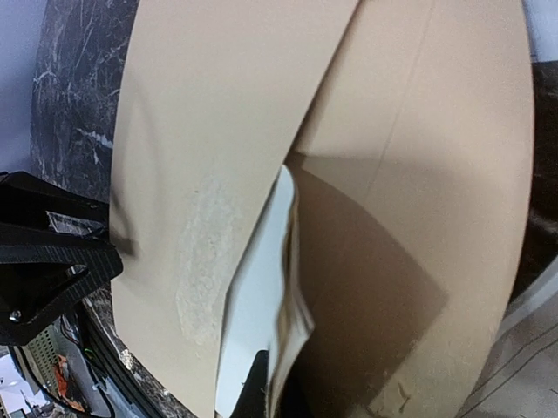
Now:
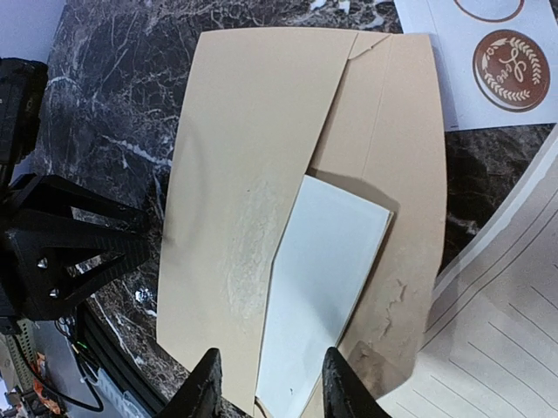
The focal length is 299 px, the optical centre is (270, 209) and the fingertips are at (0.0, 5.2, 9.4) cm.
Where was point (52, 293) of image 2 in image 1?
[12, 316]
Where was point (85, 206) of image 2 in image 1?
[57, 209]
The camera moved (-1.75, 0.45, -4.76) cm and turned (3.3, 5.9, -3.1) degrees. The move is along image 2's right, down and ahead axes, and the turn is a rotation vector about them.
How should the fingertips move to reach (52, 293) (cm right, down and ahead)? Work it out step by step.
In image 1: (12, 316)
Lens distortion: too large to triangulate
Depth by eye ≈ 13.8 cm
Right of the camera ≈ -12.7 cm
Down from the camera ≈ 4.9 cm
Offset = (right, down, depth) - fingertips = (-12.7, 4.9, 13.8) - (0.0, 5.2, 9.4) = (-12.7, -0.3, 4.4) cm
Would closing now pinch that exact spot? no
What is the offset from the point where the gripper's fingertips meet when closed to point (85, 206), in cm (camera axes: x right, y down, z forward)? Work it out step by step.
In image 1: (57, 209)
Lens distortion: too large to triangulate
Depth by eye ≈ 16.8 cm
Right of the camera ≈ -12.0 cm
Down from the camera ≈ -0.2 cm
Offset = (right, down, depth) - fingertips = (-12.0, -0.2, 16.8) - (0.0, 5.2, 9.4) = (-12.0, -5.4, 7.4) cm
Would closing now pinch that exact spot? no
